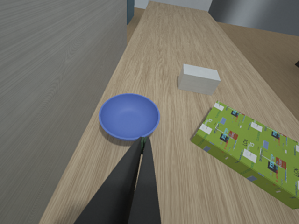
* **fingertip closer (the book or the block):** The book.
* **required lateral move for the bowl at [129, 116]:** Left.
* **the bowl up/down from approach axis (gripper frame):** Up 0.2 in.
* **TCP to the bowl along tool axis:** 5.2 in.
